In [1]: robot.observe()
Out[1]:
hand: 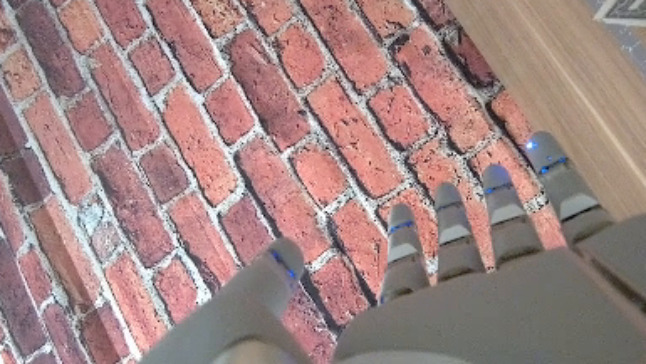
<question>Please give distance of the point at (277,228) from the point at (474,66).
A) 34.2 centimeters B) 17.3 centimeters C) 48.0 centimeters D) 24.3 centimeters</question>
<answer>A) 34.2 centimeters</answer>
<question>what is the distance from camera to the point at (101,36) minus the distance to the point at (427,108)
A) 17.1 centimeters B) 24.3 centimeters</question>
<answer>A) 17.1 centimeters</answer>
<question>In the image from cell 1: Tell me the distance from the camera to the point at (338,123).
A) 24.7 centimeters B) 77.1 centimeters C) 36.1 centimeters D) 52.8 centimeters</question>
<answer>D) 52.8 centimeters</answer>
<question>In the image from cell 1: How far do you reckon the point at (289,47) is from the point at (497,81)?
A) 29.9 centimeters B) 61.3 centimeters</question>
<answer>A) 29.9 centimeters</answer>
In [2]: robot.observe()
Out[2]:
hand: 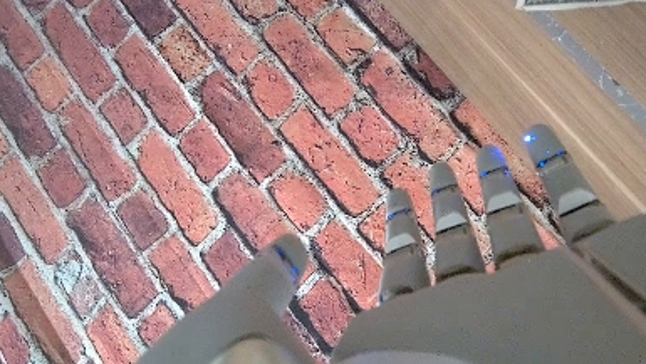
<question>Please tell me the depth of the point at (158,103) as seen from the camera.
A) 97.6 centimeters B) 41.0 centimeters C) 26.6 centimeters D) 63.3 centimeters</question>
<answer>D) 63.3 centimeters</answer>
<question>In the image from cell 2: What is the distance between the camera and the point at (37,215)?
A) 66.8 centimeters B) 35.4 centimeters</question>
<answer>A) 66.8 centimeters</answer>
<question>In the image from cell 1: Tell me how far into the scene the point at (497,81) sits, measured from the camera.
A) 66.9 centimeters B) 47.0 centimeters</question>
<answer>B) 47.0 centimeters</answer>
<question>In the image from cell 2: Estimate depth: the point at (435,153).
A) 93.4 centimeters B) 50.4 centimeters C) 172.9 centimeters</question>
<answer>B) 50.4 centimeters</answer>
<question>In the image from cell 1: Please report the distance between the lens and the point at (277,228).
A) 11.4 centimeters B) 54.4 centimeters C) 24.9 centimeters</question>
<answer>B) 54.4 centimeters</answer>
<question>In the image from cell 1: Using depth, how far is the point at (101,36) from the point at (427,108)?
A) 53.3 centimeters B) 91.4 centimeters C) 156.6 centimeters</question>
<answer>A) 53.3 centimeters</answer>
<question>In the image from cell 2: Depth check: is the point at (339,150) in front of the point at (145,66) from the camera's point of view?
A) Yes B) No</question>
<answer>A) Yes</answer>
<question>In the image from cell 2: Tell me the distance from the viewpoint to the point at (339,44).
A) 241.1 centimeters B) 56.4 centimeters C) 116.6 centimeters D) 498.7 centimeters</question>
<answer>B) 56.4 centimeters</answer>
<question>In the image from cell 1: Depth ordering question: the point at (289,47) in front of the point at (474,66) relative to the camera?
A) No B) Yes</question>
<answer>A) No</answer>
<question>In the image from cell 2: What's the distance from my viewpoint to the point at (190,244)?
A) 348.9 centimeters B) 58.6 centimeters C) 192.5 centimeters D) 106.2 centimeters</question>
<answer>B) 58.6 centimeters</answer>
